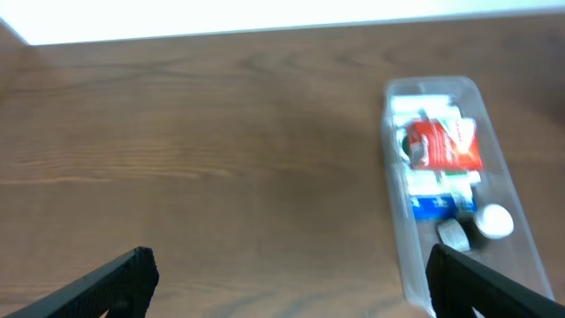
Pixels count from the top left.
hey which is further back, the container or the white cap at column 493, row 219
Reply in plain English.
=> Of the two, the container and the white cap at column 493, row 219, the farther is the container.
1.6 centimetres of clearance, enough for the white cap at column 493, row 219? Write 1 for yes and 0 for no.
=> 0
